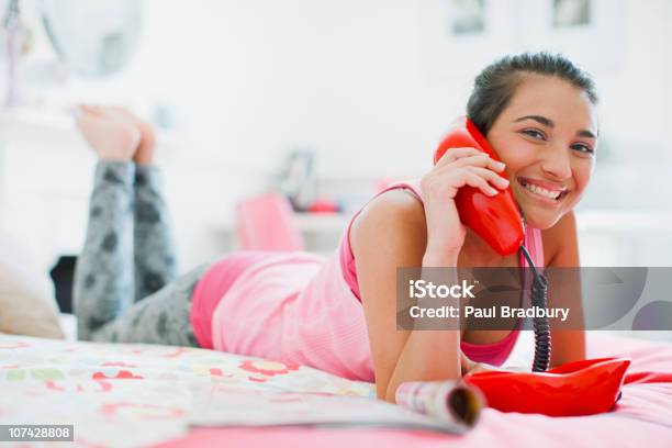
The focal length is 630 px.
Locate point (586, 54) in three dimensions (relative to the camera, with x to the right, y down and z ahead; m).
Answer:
(1.30, -0.88, 3.29)

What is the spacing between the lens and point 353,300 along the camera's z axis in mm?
1066

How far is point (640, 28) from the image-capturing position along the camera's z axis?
321 centimetres

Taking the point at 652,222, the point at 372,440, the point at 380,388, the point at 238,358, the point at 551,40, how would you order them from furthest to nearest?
the point at 551,40, the point at 652,222, the point at 238,358, the point at 380,388, the point at 372,440

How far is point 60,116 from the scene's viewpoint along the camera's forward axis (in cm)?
210

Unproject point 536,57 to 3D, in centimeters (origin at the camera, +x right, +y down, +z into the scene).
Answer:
(33, -27, 104)

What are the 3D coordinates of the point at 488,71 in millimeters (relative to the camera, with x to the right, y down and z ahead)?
(259, -259, 1080)

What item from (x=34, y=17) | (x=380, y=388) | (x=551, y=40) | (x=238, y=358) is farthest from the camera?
(x=551, y=40)

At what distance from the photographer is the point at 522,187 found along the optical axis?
1034 millimetres

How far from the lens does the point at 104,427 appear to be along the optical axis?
2.15 ft

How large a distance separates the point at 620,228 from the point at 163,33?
2207 mm

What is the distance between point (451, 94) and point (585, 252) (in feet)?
3.70

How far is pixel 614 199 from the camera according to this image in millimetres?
3236

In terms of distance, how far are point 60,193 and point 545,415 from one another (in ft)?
6.19

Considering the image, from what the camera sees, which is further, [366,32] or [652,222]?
[366,32]

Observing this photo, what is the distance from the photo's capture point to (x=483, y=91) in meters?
1.07

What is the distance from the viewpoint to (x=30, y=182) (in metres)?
2.09

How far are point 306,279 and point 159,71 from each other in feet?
5.59

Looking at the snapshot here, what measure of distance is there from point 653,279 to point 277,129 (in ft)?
9.25

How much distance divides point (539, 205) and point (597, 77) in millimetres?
2568

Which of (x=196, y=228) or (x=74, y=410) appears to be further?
(x=196, y=228)

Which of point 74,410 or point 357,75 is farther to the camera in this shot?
point 357,75

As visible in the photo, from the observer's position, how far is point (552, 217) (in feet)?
3.47
